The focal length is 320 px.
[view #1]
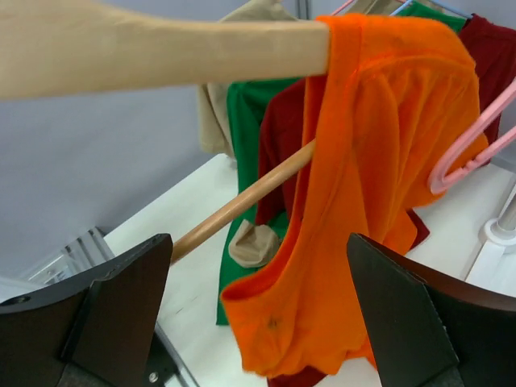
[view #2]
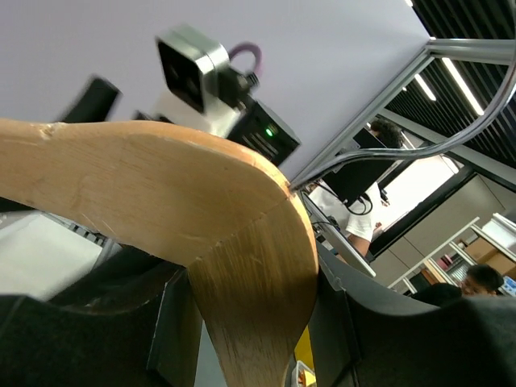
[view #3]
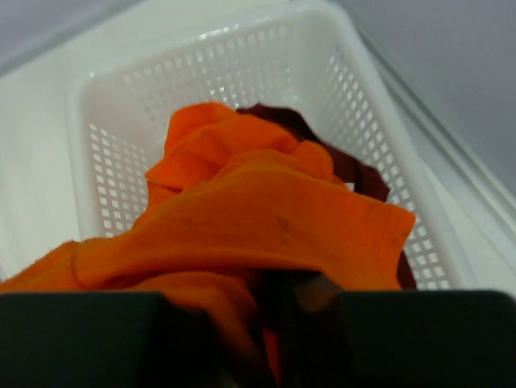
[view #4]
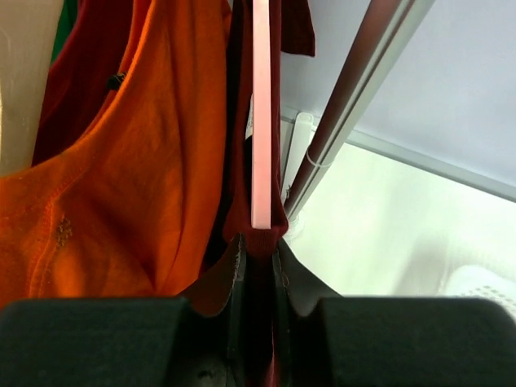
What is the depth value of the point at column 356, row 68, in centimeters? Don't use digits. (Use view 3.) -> Twenty-seven centimetres
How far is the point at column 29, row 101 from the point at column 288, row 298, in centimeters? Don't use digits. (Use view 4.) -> Fourteen centimetres
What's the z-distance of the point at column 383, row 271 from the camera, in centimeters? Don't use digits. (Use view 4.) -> Forty-nine centimetres
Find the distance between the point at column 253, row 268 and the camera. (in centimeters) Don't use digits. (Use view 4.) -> Eleven centimetres
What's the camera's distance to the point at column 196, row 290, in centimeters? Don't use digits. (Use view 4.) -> Eight centimetres
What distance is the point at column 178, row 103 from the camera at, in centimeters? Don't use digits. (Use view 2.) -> Twenty-two centimetres
